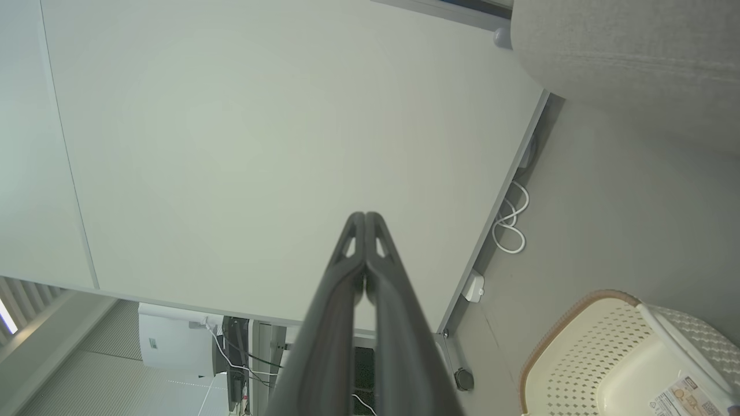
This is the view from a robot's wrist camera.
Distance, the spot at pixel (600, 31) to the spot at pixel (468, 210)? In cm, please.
62.3

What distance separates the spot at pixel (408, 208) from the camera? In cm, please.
79.6

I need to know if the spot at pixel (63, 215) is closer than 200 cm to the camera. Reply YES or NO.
YES

